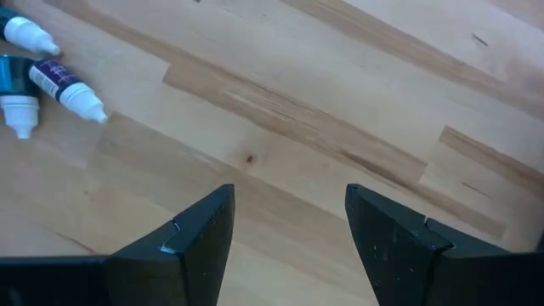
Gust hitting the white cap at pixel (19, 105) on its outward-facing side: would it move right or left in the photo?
Right.

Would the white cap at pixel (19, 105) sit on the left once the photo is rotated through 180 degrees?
No.

